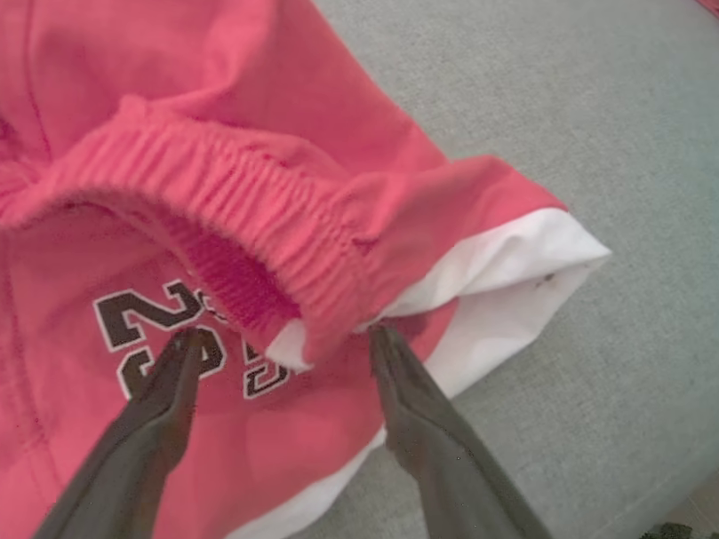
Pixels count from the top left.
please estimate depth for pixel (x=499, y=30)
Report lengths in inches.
10.0 in, roughly.
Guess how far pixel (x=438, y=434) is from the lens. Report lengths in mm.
About 75 mm from the camera.
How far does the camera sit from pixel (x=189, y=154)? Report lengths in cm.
It's 7.5 cm away.
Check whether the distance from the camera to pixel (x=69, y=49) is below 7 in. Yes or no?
Yes.
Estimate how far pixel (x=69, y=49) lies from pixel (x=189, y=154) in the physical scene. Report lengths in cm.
Best guess: 3.9 cm.
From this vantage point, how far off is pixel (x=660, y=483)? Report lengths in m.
Pixel (x=660, y=483) sits about 0.176 m away.
